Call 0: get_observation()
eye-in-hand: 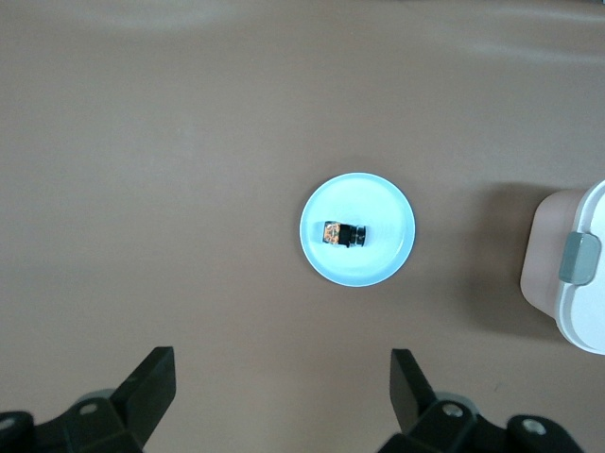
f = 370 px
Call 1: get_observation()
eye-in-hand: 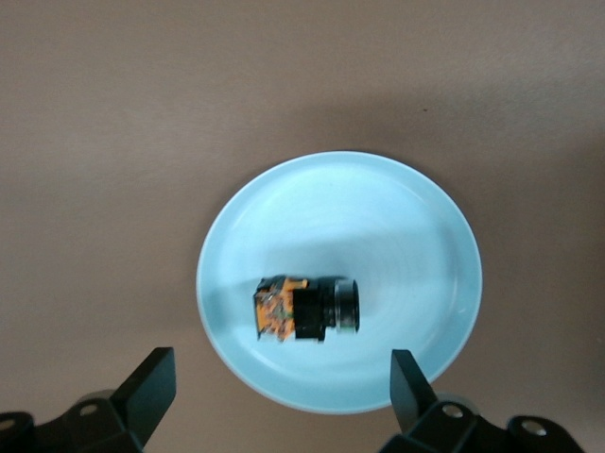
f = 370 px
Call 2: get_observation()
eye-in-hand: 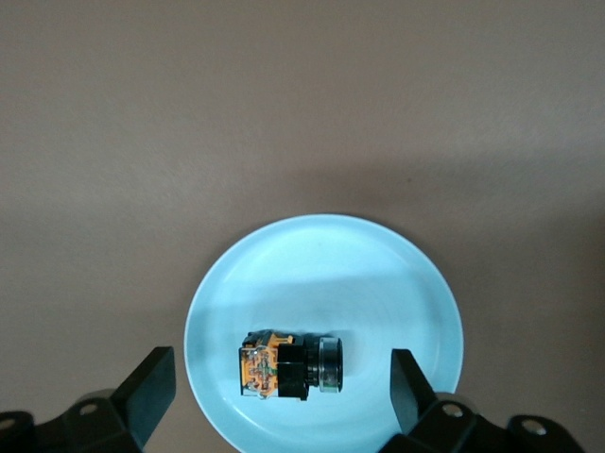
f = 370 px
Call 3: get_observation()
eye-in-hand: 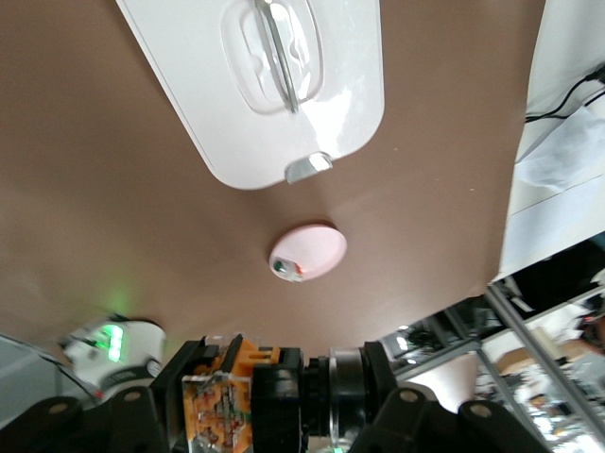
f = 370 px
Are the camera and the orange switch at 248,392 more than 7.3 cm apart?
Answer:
yes
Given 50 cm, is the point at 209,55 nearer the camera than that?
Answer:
yes
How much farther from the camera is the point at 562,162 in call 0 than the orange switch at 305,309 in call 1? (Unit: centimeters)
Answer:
36.8 cm
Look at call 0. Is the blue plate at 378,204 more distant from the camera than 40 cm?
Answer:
yes
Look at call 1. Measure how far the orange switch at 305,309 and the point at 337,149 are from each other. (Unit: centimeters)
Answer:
10.4 cm
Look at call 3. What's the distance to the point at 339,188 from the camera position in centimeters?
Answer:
75.2 cm
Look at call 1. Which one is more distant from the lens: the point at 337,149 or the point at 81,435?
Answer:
the point at 337,149
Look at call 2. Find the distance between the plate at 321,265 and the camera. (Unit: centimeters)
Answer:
25.1 cm
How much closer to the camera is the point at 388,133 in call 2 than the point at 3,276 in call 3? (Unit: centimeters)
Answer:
40.7 cm
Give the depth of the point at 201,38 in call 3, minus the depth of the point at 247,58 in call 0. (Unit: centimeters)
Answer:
-24.7 cm
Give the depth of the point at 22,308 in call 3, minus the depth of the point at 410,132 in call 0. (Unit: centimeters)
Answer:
12.4 cm
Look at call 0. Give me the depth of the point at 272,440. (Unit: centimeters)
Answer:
65.1 cm
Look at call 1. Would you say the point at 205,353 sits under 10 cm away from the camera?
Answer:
no
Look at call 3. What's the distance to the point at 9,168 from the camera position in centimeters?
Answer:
52.3 cm
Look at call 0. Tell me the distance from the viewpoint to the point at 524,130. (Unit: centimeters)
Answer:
59.4 cm
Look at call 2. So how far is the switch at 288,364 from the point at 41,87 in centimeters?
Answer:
24.5 cm
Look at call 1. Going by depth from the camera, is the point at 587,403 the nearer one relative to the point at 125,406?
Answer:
no
